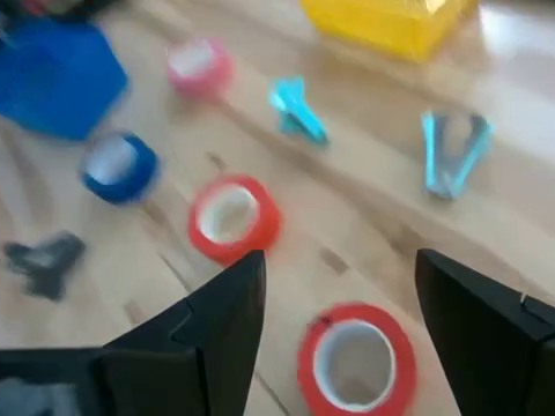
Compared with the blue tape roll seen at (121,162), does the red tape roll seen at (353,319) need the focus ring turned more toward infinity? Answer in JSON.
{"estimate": "no"}
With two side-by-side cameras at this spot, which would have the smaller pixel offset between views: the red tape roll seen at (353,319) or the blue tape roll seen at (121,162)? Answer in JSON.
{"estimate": "the blue tape roll"}
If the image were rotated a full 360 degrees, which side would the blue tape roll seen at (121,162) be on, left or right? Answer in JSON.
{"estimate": "left"}
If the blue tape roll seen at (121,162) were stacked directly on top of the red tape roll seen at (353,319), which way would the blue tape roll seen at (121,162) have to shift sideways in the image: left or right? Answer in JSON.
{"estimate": "right"}
